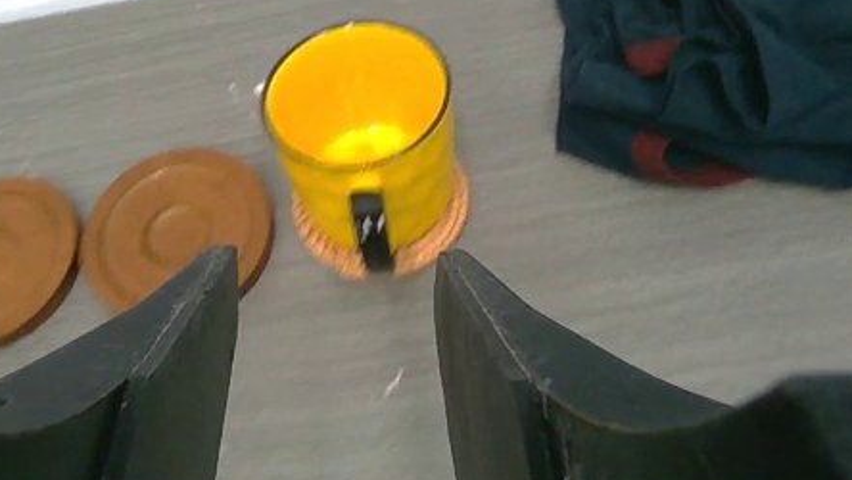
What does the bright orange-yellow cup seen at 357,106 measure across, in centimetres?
8 cm wide.
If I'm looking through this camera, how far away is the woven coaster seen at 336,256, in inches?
The woven coaster seen at 336,256 sits about 16 in away.
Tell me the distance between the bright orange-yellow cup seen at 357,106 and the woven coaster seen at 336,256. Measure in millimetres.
Best guess: 81 mm.
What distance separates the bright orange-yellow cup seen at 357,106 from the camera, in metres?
Close to 0.41 m.
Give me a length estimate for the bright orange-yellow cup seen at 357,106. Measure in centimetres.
It comes to about 11 cm.
